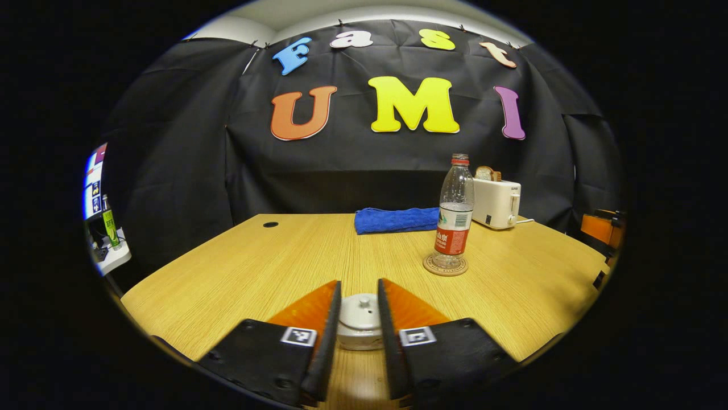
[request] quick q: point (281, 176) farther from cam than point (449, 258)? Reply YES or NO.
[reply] YES
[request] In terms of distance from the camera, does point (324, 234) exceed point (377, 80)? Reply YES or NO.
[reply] NO
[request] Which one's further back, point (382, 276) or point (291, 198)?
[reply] point (291, 198)
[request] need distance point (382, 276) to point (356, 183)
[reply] 0.457 m
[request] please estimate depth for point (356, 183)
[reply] 0.674 m
